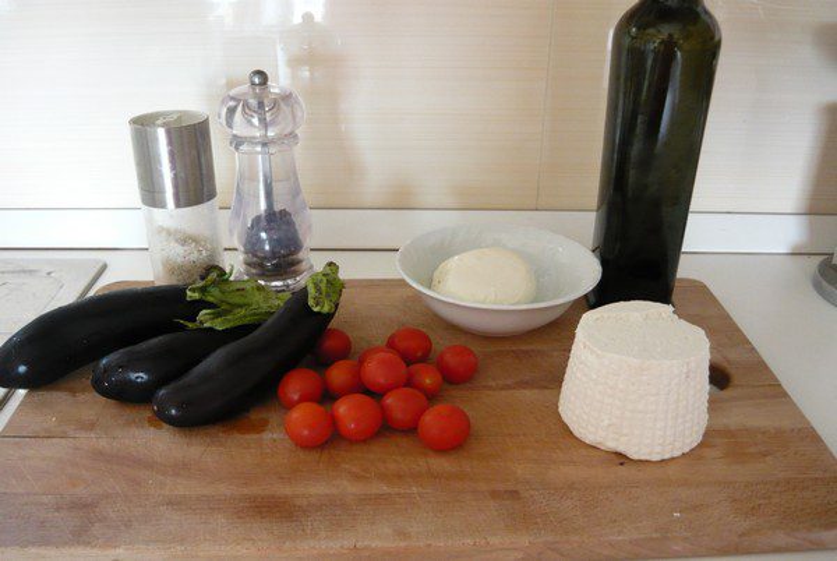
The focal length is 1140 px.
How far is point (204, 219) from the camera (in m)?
0.815
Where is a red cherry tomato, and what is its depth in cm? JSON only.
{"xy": [444, 427], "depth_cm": 67.6}
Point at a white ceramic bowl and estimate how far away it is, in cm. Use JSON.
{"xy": [530, 243], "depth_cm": 84.9}
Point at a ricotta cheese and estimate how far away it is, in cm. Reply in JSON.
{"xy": [636, 381], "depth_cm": 66.5}
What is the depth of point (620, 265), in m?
0.809
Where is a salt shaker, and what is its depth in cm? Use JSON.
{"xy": [268, 182], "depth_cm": 82.9}
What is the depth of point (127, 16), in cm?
85.0
